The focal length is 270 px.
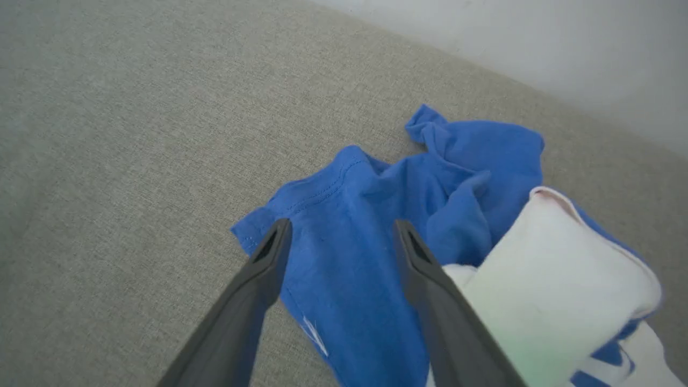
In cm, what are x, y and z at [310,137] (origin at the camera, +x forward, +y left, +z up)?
(21.4, 2.5, 4.4)

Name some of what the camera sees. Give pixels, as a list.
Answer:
- white sleeve (553, 279)

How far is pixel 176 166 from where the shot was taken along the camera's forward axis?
0.638 ft

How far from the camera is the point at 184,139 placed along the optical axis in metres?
0.204

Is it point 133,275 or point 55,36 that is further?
point 55,36

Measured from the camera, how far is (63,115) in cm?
20.8

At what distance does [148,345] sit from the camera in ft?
0.508

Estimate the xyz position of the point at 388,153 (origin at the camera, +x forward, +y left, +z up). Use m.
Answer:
(0.214, -0.038, 0.030)

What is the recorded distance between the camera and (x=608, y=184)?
0.742 ft

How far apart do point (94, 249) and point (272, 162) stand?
0.132 m

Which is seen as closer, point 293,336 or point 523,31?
point 293,336

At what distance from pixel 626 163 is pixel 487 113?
143mm

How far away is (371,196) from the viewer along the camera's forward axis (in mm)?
166

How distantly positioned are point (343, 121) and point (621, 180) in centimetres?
25.7

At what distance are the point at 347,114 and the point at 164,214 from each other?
6.22 inches

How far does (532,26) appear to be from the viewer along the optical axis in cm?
30.7

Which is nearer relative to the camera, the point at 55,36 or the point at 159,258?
the point at 159,258

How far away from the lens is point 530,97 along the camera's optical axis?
0.877 feet
